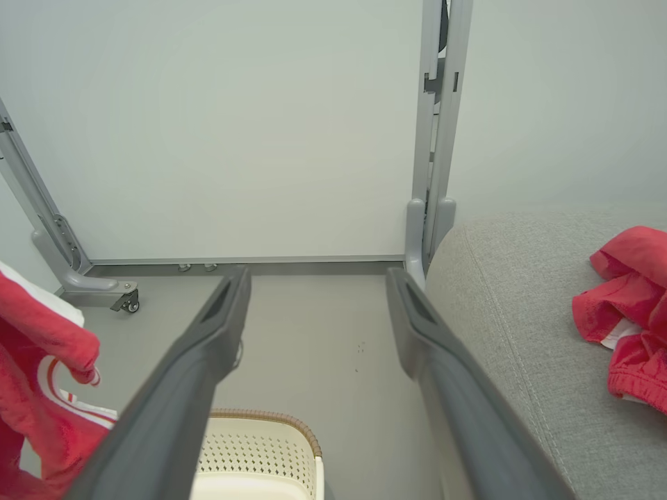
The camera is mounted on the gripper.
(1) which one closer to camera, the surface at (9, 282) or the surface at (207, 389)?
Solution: The surface at (207, 389)
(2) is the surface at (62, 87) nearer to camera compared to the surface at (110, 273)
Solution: Yes
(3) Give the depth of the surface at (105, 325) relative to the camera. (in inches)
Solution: 33.7 inches
